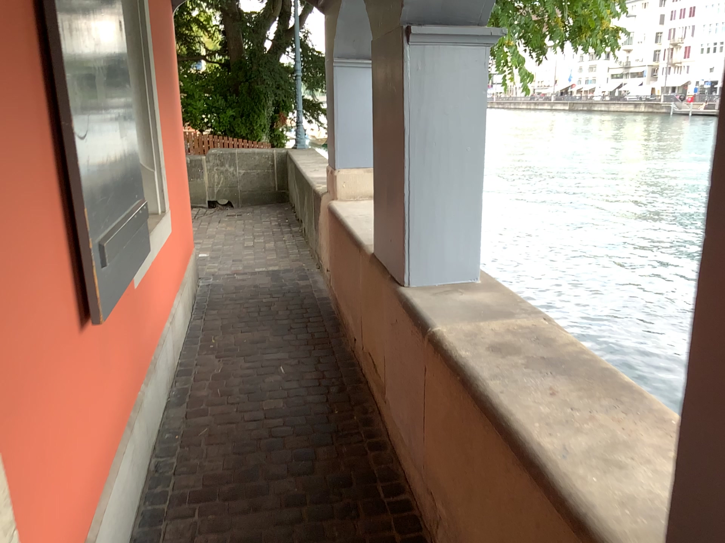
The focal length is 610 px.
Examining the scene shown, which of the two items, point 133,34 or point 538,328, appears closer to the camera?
point 538,328

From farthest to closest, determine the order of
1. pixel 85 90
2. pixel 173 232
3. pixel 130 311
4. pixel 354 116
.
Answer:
pixel 354 116, pixel 173 232, pixel 130 311, pixel 85 90

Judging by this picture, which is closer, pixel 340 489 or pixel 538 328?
pixel 538 328

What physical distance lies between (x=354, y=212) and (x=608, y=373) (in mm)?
2150

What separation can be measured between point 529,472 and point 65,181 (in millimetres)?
1329

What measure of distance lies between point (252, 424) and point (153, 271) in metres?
0.87

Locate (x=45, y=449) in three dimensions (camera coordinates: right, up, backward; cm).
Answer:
(-70, -40, -137)

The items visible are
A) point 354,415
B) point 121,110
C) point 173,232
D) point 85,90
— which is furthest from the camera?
point 173,232

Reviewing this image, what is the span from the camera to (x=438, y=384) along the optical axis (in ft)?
5.95

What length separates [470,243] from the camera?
2.34m

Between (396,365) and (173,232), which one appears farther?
(173,232)

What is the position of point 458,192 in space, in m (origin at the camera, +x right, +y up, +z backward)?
(0.38, 0.30, -2.26)

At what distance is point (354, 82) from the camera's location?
4.09m

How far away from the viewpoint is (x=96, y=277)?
5.44 ft

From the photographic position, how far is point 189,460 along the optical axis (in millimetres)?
2490

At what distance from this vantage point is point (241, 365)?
3.39 meters

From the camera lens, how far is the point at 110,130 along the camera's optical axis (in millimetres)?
2014

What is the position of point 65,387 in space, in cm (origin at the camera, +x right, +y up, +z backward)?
(-74, -30, -154)

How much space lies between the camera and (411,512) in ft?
7.15

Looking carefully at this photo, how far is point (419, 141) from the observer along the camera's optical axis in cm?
216

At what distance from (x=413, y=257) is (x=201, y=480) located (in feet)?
3.92

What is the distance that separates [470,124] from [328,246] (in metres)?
2.16

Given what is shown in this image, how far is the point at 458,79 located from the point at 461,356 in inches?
39.6
